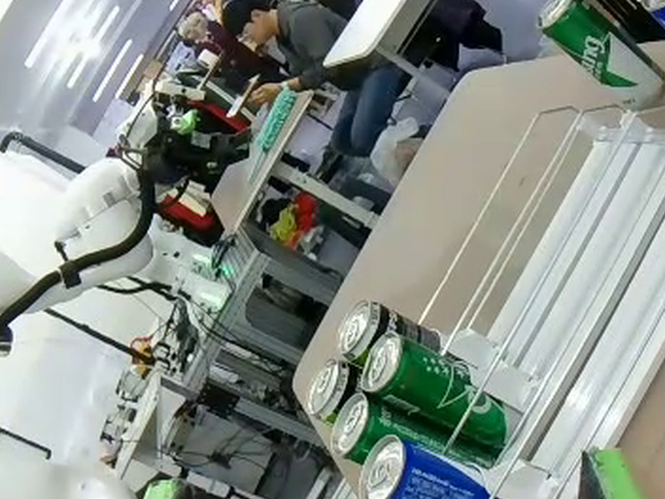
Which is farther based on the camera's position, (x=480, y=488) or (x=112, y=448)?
(x=112, y=448)

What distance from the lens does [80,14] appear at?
4315mm

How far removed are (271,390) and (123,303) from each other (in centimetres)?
79.4

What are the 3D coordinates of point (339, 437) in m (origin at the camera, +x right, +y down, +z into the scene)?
(0.003, 0.145, 0.519)

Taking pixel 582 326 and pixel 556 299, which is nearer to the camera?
pixel 582 326

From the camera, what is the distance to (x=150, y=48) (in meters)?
4.661

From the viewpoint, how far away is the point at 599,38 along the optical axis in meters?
0.563

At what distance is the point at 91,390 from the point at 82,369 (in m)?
0.104

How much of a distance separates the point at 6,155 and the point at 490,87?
360.0cm

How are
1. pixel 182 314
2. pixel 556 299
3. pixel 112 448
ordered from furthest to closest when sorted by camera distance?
1. pixel 182 314
2. pixel 112 448
3. pixel 556 299

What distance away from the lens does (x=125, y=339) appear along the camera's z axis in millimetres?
3111

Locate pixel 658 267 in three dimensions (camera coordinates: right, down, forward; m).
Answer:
(0.248, 0.011, 0.486)

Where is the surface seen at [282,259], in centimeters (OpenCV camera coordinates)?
(-20.8, 4.1, 283.5)

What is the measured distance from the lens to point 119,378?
117.96 inches

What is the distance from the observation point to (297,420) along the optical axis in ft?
9.218

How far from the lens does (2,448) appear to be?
847 mm

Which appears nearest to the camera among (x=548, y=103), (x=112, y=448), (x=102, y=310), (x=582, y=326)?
(x=582, y=326)

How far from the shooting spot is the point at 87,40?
4443mm

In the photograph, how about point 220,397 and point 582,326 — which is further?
point 220,397

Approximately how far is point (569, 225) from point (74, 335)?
9.164 feet

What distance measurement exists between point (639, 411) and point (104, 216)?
0.833m

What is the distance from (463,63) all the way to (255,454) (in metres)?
2.171

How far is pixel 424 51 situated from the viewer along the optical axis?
3.161 m
